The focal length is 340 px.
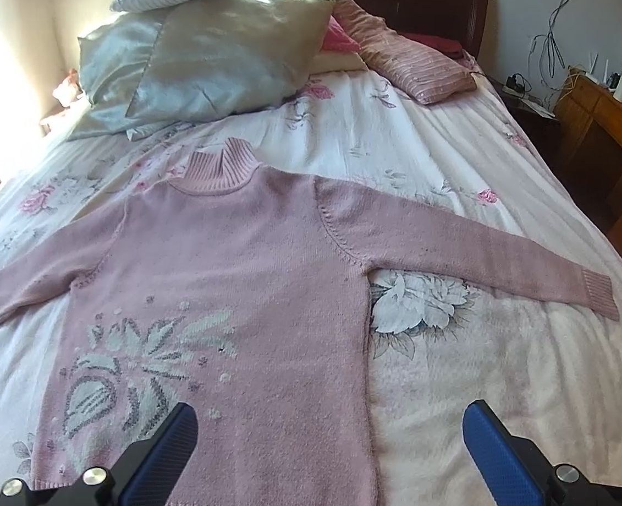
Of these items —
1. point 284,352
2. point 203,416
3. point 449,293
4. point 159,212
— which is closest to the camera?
point 203,416

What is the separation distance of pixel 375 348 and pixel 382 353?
0.011 metres

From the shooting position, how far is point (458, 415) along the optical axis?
32.6cm

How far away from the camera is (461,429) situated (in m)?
0.315

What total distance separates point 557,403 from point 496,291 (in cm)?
18.8

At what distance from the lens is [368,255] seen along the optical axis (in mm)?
462

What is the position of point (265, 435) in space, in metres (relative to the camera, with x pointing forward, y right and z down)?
(0.310, -0.050, 0.186)

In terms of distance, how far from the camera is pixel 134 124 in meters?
0.764

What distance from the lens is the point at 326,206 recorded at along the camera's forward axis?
521 millimetres

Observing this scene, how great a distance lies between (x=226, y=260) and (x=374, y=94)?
67.6 centimetres

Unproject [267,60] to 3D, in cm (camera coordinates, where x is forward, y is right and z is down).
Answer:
(72.8, -11.1, -47.6)

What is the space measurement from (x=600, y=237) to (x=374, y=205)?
546 mm

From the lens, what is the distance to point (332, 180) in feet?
1.797

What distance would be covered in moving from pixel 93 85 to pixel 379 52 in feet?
2.952

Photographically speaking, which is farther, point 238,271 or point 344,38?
point 344,38

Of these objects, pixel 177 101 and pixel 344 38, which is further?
pixel 344 38

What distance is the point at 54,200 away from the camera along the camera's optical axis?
0.592m

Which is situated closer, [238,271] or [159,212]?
[238,271]

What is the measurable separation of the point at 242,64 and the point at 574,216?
846mm

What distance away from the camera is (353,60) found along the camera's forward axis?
3.058 ft

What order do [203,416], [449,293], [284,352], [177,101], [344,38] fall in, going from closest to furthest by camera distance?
[203,416], [284,352], [449,293], [177,101], [344,38]

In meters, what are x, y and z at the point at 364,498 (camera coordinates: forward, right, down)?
(0.267, 0.051, 0.239)

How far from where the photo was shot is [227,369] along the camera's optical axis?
357 mm
